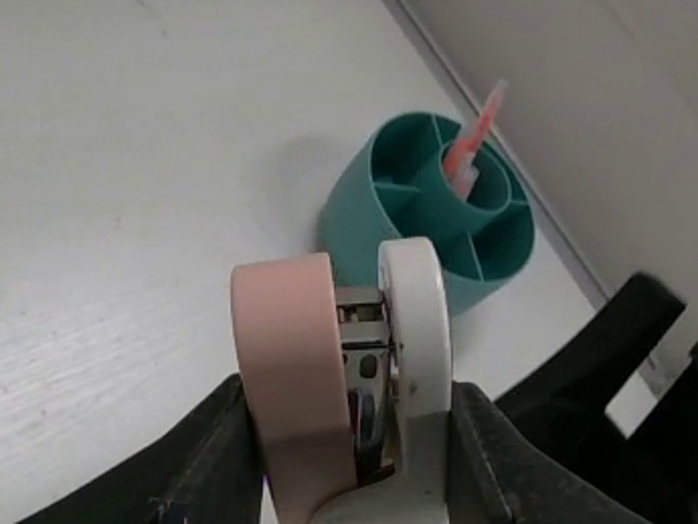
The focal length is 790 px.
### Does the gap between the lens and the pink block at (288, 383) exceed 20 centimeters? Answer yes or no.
no

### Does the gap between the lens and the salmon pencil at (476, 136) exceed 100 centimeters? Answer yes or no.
no

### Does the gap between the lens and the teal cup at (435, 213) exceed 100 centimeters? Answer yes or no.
no

